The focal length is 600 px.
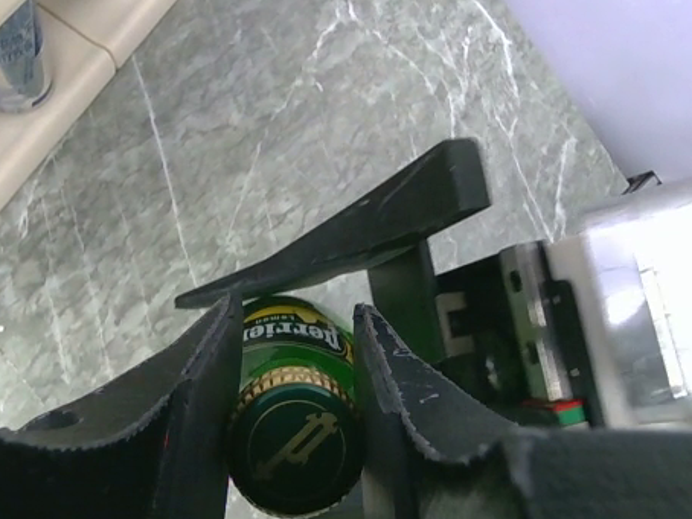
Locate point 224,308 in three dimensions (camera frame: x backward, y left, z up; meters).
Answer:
(-0.135, 0.027, -0.011)

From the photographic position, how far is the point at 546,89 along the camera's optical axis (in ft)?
2.158

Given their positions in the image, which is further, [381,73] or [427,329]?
[381,73]

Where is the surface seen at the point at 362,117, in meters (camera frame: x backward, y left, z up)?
(-0.555, -0.015, 0.132)

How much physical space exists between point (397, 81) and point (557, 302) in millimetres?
452

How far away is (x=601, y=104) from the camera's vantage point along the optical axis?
68.8 cm

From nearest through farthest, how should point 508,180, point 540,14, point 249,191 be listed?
point 249,191 < point 508,180 < point 540,14

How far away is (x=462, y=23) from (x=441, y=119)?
119 millimetres

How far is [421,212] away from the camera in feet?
0.553

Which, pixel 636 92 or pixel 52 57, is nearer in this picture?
pixel 52 57

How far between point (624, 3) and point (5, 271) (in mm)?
617

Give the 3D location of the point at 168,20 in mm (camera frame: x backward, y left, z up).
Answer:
(-495, 151, 203)

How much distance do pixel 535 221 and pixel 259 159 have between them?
11.53 inches

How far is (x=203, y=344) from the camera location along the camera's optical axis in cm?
10.6

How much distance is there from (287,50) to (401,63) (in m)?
0.118

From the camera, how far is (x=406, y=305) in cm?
21.7

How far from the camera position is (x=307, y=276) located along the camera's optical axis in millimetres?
195

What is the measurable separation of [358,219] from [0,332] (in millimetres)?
336

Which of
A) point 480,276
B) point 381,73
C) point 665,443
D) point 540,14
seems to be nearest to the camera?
point 665,443

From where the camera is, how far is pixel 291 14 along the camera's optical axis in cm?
54.5

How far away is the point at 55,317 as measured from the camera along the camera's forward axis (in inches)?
16.63

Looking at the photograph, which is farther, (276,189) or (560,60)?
(560,60)

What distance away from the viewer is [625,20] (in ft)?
2.003
